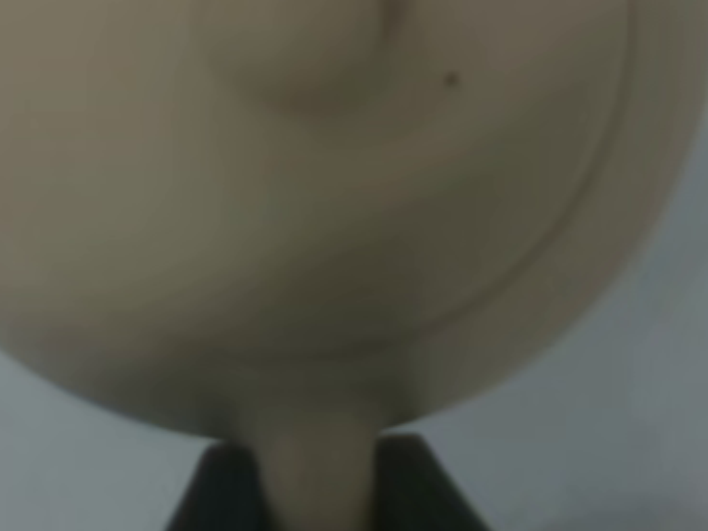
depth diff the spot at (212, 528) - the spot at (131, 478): -13.7 cm
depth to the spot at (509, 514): 25.8 cm
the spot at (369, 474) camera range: 10.9 cm
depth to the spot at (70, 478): 23.1 cm
